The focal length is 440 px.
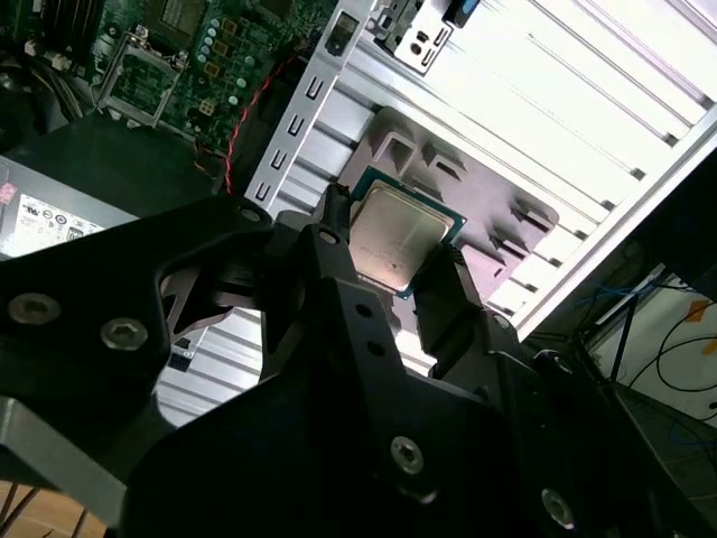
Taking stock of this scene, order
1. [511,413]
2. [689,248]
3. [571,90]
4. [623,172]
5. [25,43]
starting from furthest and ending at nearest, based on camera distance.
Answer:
[689,248] → [623,172] → [571,90] → [25,43] → [511,413]

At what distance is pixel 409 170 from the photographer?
425mm

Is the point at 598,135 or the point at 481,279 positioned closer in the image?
the point at 598,135

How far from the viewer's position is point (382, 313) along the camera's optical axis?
0.091m

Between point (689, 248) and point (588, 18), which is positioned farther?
point (689, 248)

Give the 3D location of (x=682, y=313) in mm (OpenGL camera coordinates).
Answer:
(1066, -153, -1436)

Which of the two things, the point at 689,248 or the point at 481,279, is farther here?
the point at 689,248

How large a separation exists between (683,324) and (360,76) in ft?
5.159

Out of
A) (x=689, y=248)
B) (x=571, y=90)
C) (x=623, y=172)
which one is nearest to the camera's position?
(x=571, y=90)

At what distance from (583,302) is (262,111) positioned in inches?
62.33

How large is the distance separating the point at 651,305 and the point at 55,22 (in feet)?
5.352

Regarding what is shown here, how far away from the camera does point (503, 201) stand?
1.458 ft

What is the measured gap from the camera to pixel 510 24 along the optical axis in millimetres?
363

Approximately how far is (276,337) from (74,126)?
1.039 ft

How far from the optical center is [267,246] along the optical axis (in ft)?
0.360

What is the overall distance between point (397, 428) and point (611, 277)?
1.679 metres

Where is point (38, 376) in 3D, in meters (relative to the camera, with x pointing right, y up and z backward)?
(-0.043, -0.015, -0.059)

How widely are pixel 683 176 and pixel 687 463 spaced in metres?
2.338

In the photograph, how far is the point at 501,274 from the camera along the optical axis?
480mm

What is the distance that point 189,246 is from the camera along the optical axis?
9.0cm

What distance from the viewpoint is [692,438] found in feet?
6.530

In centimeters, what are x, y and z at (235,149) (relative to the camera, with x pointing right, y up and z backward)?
(-7.0, 6.8, -25.6)

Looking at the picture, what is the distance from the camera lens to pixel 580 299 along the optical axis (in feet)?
5.113
